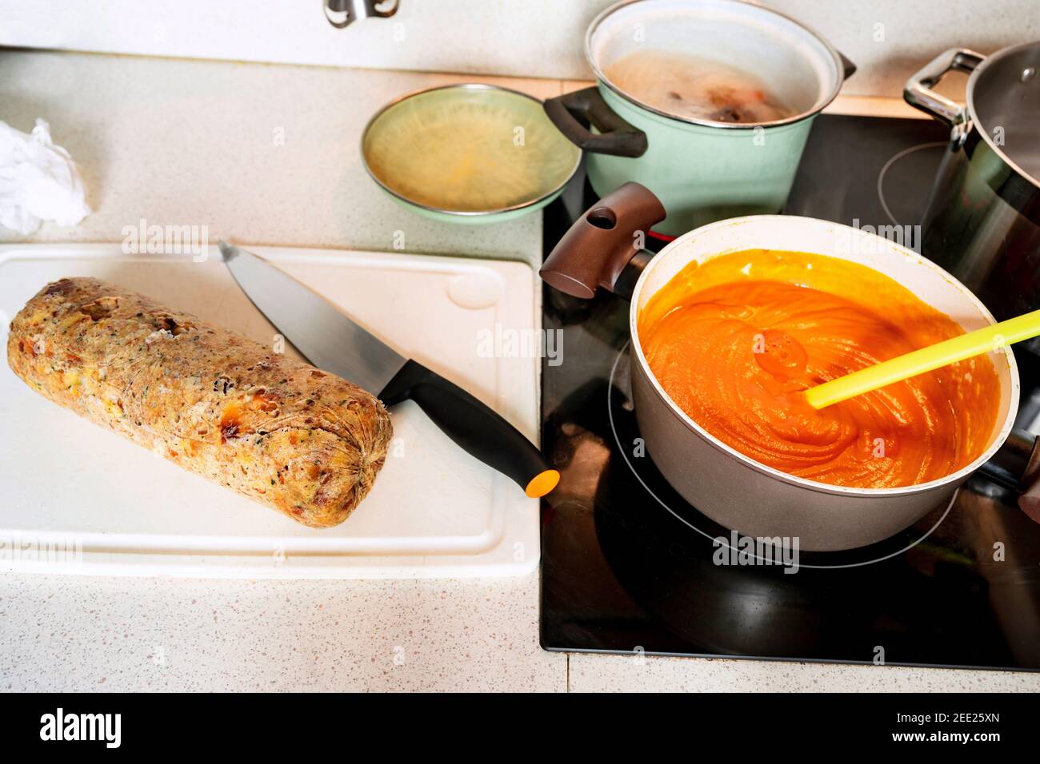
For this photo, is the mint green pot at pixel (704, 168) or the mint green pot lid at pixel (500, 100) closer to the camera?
The mint green pot.
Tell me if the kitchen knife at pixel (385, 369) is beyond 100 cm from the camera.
No.
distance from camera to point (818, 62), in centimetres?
90.9 cm.
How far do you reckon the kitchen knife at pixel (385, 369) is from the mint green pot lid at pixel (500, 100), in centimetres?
33.8 cm.
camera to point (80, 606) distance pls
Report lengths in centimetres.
73.3 cm.
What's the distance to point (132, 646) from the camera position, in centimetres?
71.6 cm.
